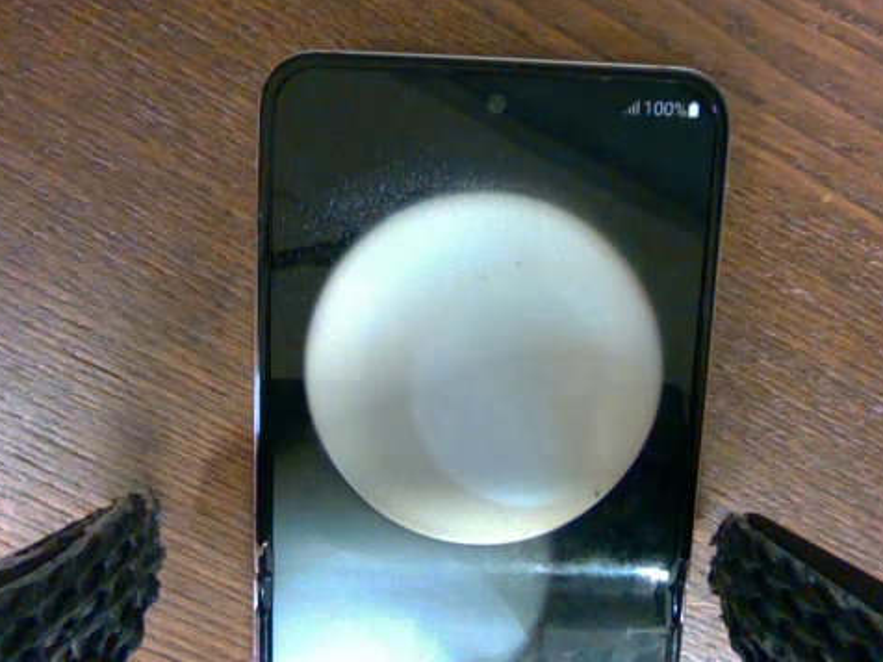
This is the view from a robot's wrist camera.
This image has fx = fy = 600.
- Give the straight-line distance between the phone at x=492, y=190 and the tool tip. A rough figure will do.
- ~2 in.
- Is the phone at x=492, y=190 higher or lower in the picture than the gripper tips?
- Higher.
